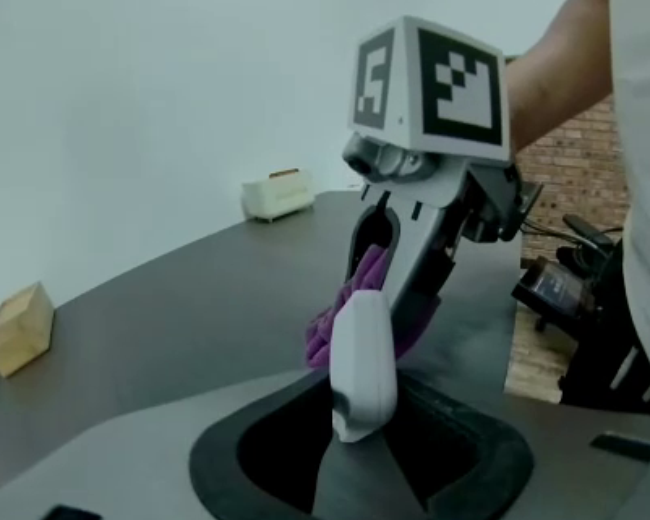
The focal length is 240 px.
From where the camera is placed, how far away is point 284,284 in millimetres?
389

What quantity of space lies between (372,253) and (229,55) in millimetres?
899

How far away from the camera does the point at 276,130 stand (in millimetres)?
846

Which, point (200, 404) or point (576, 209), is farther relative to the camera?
point (576, 209)

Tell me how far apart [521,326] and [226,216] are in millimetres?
1500

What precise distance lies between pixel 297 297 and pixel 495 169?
0.293 m

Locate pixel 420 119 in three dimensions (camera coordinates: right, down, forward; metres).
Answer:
(0.038, -0.058, 0.087)

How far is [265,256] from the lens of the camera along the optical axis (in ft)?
1.665

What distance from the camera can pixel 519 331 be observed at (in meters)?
1.043

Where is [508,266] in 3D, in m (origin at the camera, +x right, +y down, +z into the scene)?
(0.274, 0.012, 0.309)

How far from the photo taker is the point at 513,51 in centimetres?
88.2

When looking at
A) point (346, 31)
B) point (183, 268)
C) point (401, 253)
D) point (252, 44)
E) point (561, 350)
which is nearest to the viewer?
point (401, 253)

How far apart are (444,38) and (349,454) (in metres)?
0.250

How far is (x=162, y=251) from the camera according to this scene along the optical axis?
25.72 inches

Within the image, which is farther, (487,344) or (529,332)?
(529,332)

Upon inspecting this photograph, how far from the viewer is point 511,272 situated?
0.293m

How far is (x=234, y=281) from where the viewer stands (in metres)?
0.429

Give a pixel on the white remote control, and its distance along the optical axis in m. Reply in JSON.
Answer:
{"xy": [363, 350], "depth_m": 0.086}
